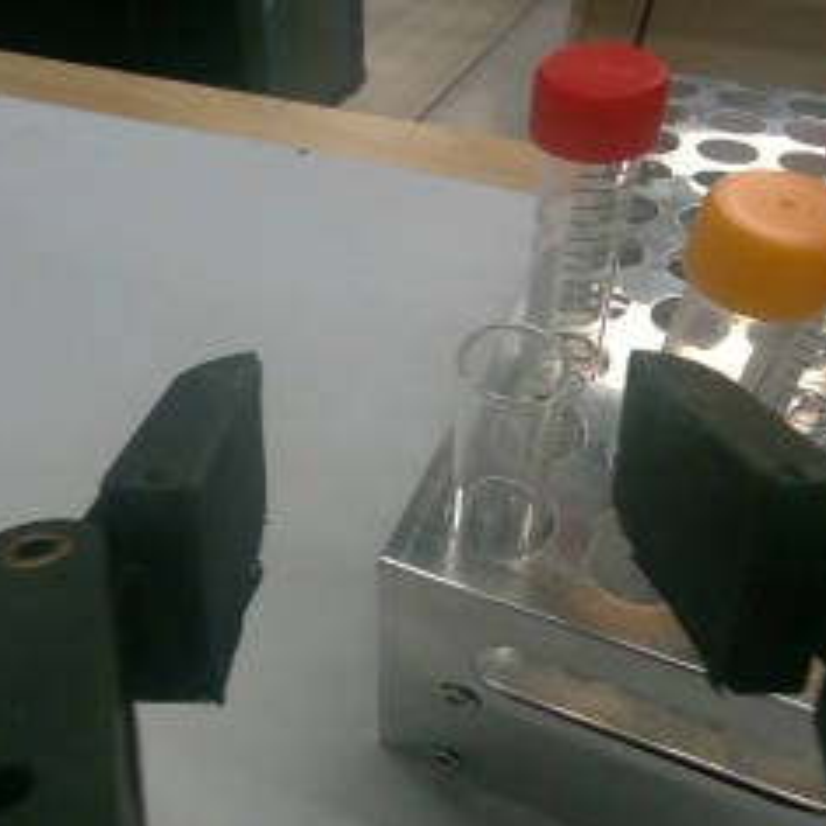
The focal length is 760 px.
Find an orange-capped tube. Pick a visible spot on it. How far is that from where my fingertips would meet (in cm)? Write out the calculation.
Where the fingertips would meet: at (447, 464), depth ≈ 11.2 cm
Orange-capped tube: at (778, 236), depth ≈ 9.4 cm
Ahead = object depth - fingertip depth = 9.4 - 11.2 = -1.8 cm
Right of the fingertips ≈ 4.0 cm
Down from the fingertips ≈ -2.9 cm
Total distance = √(ahead² + right² + down²) = √((-1.8)² + 4.0² + (-2.9)²) = 5.3 cm
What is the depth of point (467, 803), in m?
0.17
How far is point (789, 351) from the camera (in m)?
0.11
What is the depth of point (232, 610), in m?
0.09
